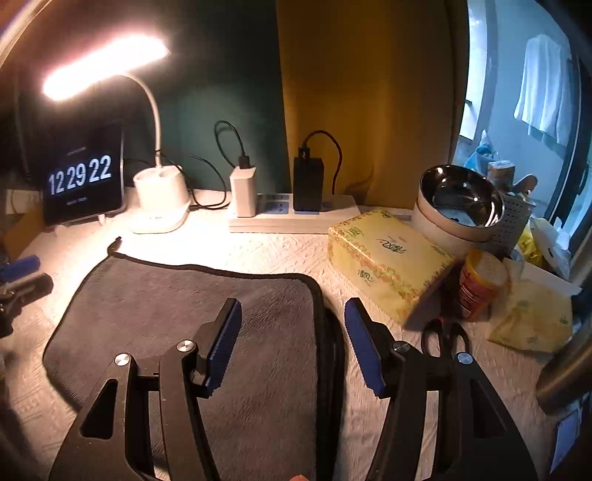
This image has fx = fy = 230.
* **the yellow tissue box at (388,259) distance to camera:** 20 cm
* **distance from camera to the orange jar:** 17 cm
